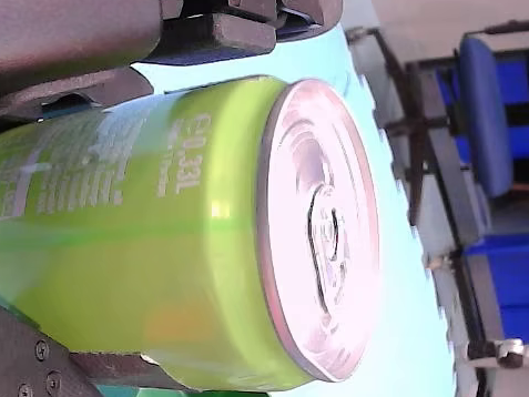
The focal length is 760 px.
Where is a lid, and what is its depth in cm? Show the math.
Location: (318, 223)
Opposite edges: (313, 80), (323, 379)
Size in the image = √((323 - 313)² + (379 - 80)²) = 299 px
True size ≈ 5.0 cm
Depth = focal length · true size / size in the image = 760 · 5.0 / 299 = 12.7 cm
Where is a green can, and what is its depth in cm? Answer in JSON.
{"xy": [192, 231], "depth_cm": 10.9}
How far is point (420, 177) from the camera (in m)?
2.129
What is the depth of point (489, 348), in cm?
223.0
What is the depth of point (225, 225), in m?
0.107
